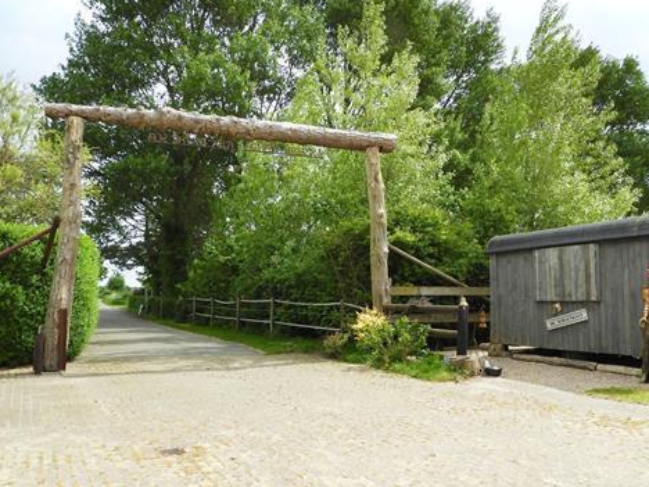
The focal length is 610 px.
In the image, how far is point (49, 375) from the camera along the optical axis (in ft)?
34.4

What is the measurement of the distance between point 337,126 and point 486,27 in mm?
20540

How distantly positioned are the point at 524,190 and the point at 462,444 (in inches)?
636

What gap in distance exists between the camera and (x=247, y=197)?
61.3 feet

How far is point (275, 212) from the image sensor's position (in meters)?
17.7

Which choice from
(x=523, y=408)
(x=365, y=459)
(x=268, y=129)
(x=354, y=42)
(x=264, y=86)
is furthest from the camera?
(x=264, y=86)

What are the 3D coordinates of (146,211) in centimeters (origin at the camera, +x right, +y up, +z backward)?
(-886, 157, -3071)

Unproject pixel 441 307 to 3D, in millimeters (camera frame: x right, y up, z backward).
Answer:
(2568, -1400, -13306)

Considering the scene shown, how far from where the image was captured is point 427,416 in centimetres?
694

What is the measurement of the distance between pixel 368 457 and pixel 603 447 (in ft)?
7.31

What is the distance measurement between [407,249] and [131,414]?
8.75 metres

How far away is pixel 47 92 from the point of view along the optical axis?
28.5 metres

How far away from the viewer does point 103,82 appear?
90.7 ft

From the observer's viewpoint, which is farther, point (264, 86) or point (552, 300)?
point (264, 86)

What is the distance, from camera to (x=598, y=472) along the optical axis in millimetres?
4725

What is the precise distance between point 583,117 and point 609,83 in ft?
52.5

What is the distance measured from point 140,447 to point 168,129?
806 cm

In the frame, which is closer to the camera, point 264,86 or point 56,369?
point 56,369

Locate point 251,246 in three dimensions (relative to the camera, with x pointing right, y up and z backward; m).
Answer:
(-2.20, -0.09, -18.56)

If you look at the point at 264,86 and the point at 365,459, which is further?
the point at 264,86

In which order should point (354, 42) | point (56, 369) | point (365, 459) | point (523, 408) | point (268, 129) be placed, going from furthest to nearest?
point (354, 42)
point (268, 129)
point (56, 369)
point (523, 408)
point (365, 459)

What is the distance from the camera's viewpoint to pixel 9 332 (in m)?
11.1

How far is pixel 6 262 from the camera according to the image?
11070mm
